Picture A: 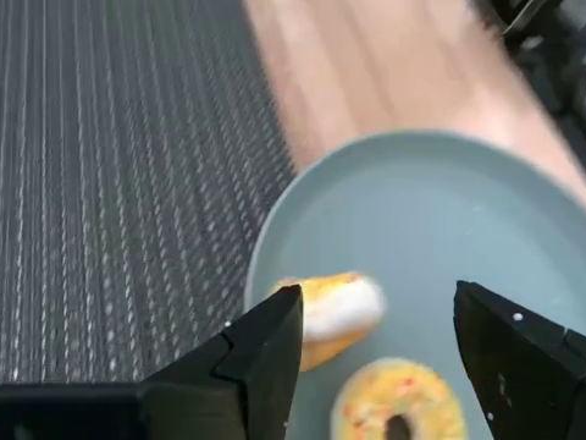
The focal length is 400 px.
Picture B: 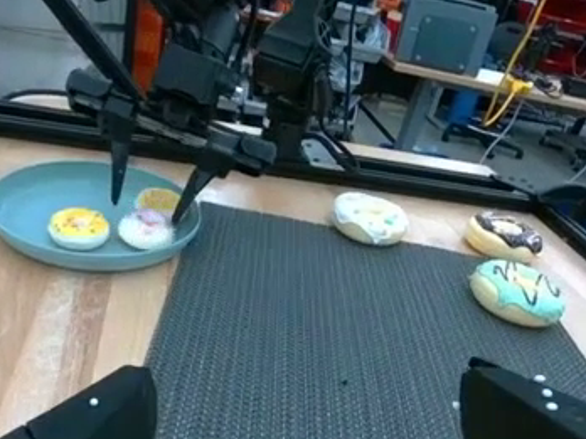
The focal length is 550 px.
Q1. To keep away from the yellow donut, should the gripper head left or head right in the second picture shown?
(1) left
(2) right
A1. (2)

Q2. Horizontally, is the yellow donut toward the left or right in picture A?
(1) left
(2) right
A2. (2)

